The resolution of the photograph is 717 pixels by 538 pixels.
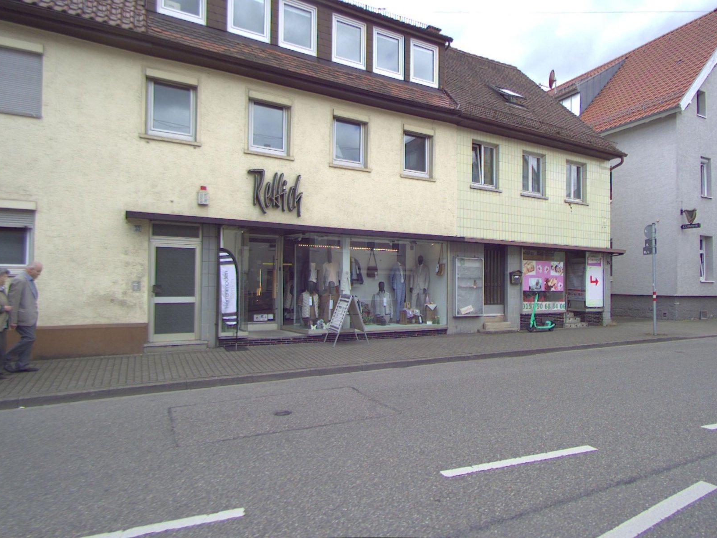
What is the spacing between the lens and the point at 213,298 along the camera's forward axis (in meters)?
9.47

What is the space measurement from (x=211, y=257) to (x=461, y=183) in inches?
278

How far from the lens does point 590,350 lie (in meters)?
9.20

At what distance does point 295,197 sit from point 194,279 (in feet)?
9.16

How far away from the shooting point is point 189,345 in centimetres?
891

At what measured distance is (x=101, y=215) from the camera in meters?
8.59

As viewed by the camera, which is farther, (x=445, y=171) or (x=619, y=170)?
(x=619, y=170)

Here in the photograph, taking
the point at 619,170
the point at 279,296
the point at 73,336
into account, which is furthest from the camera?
the point at 619,170

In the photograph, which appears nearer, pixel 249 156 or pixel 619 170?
pixel 249 156

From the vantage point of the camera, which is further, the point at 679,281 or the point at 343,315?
the point at 679,281

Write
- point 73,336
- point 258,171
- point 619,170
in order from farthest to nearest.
point 619,170 > point 258,171 > point 73,336

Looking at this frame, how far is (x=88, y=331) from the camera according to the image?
8346 millimetres

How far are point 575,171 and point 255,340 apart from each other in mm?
12181

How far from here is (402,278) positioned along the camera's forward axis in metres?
13.0

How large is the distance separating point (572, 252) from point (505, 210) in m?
3.79

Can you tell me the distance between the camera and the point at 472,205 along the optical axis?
41.4ft

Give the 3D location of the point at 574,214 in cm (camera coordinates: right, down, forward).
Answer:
(730, -175, 1462)

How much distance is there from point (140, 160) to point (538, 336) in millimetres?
9788

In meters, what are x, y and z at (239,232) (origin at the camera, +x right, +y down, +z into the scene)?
(-2.73, -0.80, 10.29)

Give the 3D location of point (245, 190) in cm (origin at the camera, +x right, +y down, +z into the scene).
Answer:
(-244, -165, 976)

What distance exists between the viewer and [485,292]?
1301 centimetres

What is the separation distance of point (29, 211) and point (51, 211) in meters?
0.33

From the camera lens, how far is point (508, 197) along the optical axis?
43.5 feet
